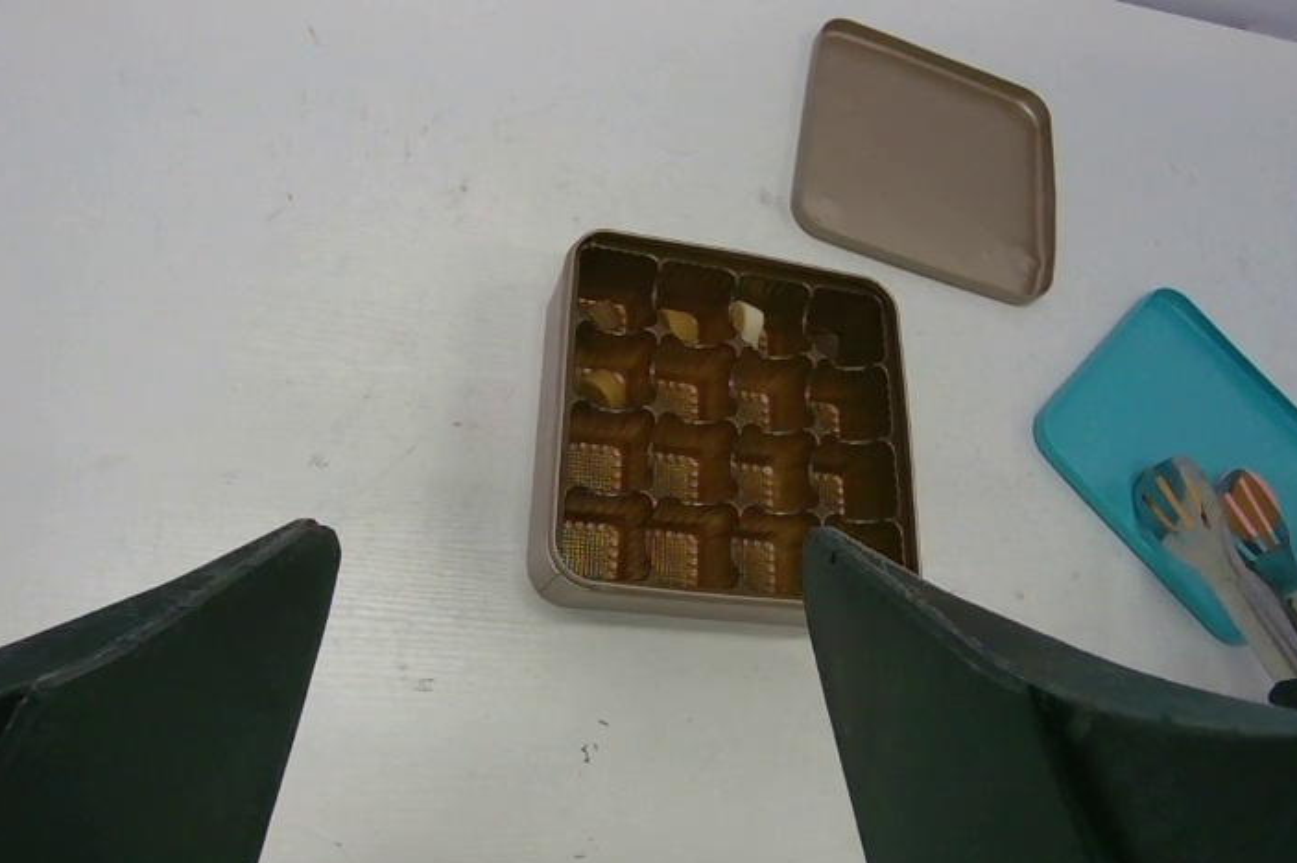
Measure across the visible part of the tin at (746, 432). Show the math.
True span ≈ 18.9 cm
Edge pixels: (541, 414), (909, 447)
Apparent span = √((909 - 541)² + (447 - 414)²) = 369 px
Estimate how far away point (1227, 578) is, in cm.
44.1
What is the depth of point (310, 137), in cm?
44.8
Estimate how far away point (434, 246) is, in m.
0.444
